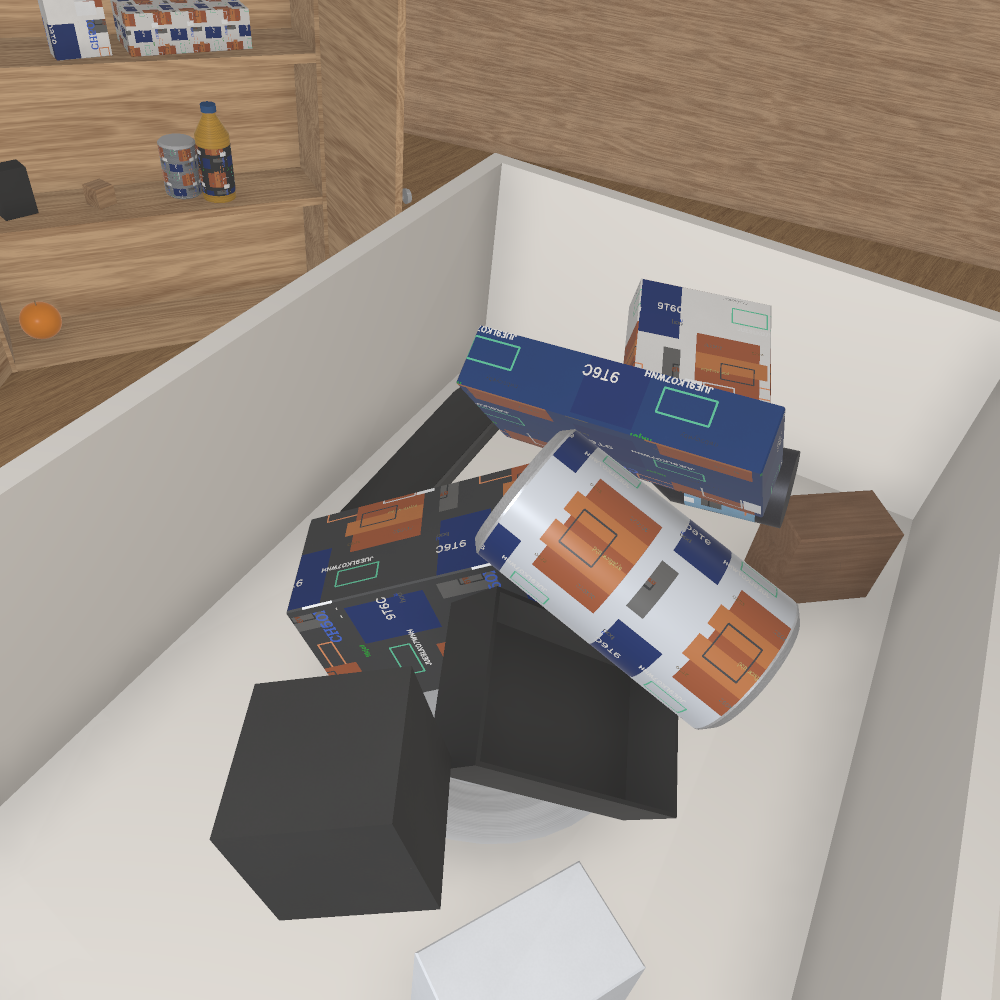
(1) What's the camera depth reading for the block at x=826, y=546? Tell me briefly.
Solution: From where the picture was taken, the block at x=826, y=546 is about 53.0 cm away.
(2) what depth is the box at x=701, y=338 at
Tell me briefly.
Solution: The box at x=701, y=338 is at a depth of 51.0 cm.
(3) Give me the depth of the spot at x=435, y=795. Tell me briefly.
Solution: The estimated depth of the spot at x=435, y=795 from the camera is 31.2 cm.
(4) Distance of the block at x=826, y=546 relative to the tray at x=551, y=714? Tell me briefly.
Solution: The Euclidean distance from the tray at x=551, y=714 to the block at x=826, y=546 measures 23.2 cm.
